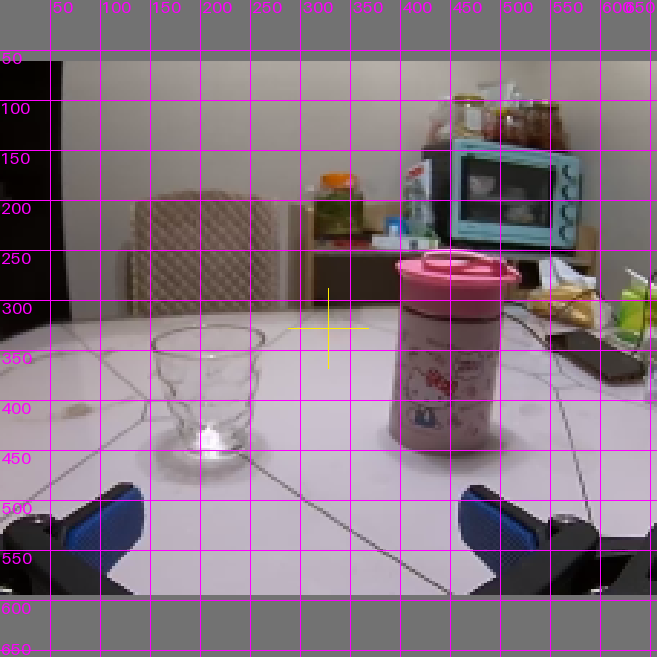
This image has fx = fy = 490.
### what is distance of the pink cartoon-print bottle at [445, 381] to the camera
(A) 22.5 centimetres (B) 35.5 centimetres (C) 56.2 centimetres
(B)

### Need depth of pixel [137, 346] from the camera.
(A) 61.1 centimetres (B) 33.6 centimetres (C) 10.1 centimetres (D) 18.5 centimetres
(A)

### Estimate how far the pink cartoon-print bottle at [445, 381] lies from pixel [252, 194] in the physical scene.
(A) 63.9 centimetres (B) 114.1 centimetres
(B)

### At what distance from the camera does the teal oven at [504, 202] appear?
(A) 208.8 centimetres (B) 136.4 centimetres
(B)

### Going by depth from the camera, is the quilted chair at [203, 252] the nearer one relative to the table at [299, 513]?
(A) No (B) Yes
(A)

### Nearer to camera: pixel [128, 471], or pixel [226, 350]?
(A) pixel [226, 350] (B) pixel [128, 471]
(B)

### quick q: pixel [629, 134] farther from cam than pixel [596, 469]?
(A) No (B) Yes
(B)

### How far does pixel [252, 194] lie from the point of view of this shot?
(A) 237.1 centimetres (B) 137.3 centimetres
(B)

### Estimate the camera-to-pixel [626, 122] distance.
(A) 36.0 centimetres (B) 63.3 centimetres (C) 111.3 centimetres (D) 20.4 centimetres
(C)

